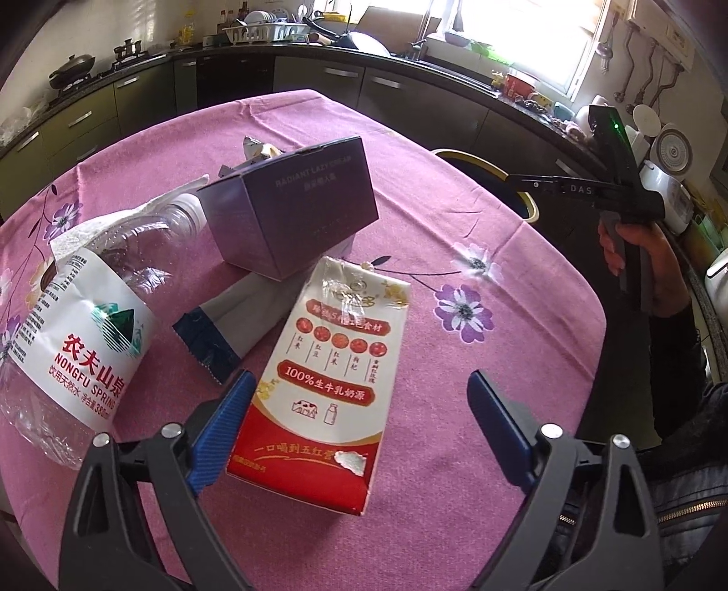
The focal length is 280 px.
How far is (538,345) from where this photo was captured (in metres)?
0.18

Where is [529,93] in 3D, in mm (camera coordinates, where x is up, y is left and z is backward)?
(830, -684, -745)

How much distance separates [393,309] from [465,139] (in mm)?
795

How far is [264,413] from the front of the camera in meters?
0.09

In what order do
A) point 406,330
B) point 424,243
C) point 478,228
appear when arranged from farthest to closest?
1. point 478,228
2. point 424,243
3. point 406,330

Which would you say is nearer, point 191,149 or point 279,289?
point 279,289

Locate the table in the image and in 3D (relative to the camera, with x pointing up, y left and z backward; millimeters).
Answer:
(523, 364), at (-47, -116, -171)

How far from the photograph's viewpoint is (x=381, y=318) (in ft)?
0.43

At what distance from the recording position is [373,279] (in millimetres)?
141

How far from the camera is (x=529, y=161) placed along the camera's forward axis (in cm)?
63.1

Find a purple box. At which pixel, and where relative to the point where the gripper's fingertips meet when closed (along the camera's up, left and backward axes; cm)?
[296,209], offset (7.6, 3.0, 0.7)

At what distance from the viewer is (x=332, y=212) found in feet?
0.46

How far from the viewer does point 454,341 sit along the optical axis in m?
0.17

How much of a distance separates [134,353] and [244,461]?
73 mm

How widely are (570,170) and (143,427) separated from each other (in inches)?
36.96

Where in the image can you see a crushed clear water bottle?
[87,328]

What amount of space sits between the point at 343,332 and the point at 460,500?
11.1cm

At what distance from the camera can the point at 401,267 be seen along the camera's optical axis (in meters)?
0.20

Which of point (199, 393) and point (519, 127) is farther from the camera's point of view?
point (519, 127)

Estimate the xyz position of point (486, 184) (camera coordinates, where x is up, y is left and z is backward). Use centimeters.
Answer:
(24.6, -27.2, -52.6)
